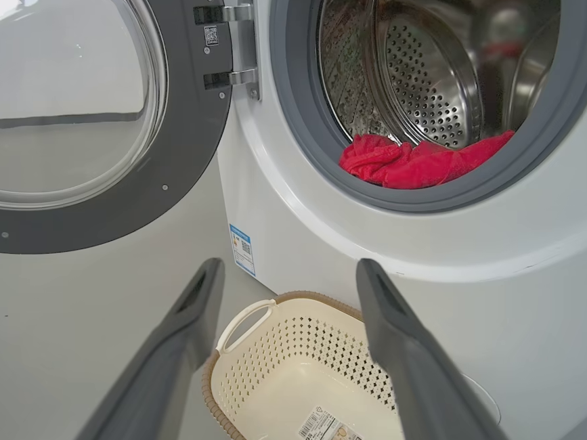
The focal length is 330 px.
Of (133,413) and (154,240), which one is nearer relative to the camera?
(133,413)

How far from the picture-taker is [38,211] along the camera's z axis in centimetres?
39.2

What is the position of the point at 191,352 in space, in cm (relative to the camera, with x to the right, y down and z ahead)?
(-2.5, 3.2, 7.8)

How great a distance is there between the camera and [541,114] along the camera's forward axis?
0.887 feet

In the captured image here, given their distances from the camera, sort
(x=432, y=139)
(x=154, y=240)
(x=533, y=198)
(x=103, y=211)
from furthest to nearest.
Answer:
(x=154, y=240) > (x=432, y=139) > (x=103, y=211) > (x=533, y=198)

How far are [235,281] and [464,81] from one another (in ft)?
2.000

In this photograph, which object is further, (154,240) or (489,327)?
(154,240)

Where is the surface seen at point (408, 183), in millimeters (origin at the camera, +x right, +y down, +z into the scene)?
(136, -44, 403)

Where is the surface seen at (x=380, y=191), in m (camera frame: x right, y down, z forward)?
(0.106, -0.035, 0.414)

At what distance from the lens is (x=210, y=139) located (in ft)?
1.587

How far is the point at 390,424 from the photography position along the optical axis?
0.482 meters

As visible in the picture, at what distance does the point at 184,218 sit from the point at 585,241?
90.4 cm

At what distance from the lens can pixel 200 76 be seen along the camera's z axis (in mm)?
435

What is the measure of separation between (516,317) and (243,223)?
0.457 m

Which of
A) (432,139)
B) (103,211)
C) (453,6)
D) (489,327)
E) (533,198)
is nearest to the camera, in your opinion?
(533,198)

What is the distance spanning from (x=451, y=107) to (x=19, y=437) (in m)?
0.946

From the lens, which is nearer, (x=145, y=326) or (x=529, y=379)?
(x=529, y=379)

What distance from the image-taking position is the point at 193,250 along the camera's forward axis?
2.800ft

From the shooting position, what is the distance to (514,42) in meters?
0.557

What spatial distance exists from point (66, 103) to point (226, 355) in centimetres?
36.2

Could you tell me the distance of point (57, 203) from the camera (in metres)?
0.403

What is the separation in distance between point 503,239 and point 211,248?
68.0cm

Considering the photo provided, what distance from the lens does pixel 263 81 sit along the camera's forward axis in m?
0.481
